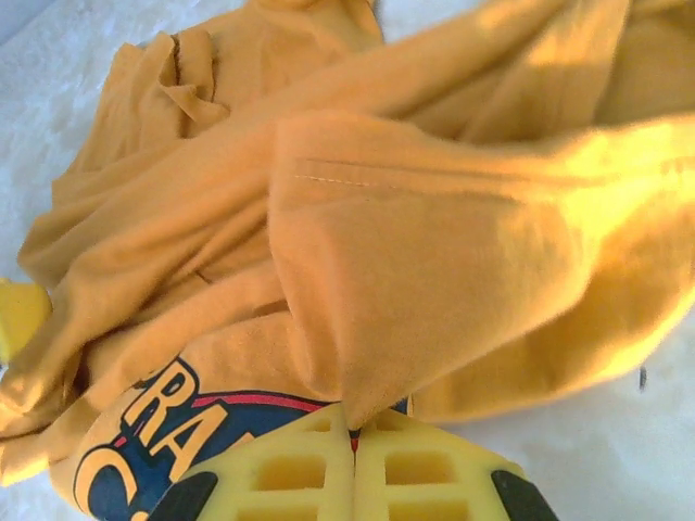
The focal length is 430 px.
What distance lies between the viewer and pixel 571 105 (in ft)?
0.52

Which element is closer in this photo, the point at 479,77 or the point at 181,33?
the point at 479,77

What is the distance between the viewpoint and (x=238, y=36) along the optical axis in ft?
0.98

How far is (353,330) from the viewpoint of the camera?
0.10m

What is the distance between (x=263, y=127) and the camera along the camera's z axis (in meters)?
0.20

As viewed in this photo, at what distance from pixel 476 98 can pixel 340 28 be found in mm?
95

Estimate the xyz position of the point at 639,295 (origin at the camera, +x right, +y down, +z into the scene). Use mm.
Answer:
(98, 10, 142)

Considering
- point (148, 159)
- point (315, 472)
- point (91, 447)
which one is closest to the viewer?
point (315, 472)

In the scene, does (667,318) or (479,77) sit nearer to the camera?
(667,318)

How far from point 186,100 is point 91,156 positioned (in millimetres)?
107

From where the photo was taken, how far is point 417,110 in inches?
7.42

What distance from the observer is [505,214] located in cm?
12.7

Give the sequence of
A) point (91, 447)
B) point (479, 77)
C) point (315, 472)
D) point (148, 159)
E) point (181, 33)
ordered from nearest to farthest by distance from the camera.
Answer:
point (315, 472) < point (91, 447) < point (479, 77) < point (148, 159) < point (181, 33)

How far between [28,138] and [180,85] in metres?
0.27

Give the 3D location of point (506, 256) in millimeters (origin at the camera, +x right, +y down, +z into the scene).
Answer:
(44, -2, 118)

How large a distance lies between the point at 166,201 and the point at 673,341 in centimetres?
21.9

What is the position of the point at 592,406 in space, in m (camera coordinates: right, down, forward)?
(0.086, 0.050, 0.148)

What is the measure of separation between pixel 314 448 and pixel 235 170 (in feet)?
0.51

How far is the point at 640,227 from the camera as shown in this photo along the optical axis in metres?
0.14

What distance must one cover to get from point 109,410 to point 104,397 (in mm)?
59

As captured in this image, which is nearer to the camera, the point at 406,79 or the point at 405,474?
the point at 405,474

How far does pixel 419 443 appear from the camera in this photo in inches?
2.86

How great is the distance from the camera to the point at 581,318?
14.7 cm
